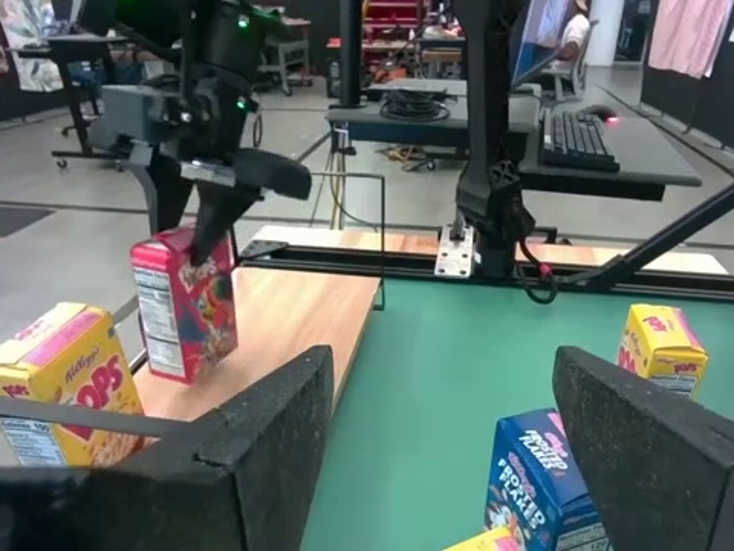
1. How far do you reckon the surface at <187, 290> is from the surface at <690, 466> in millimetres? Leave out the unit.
413
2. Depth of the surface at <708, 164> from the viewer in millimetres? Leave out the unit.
3794
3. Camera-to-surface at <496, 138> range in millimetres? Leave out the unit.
587
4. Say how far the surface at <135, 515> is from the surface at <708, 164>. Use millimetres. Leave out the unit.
4756
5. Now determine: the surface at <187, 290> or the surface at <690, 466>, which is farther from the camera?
surface at <187, 290>
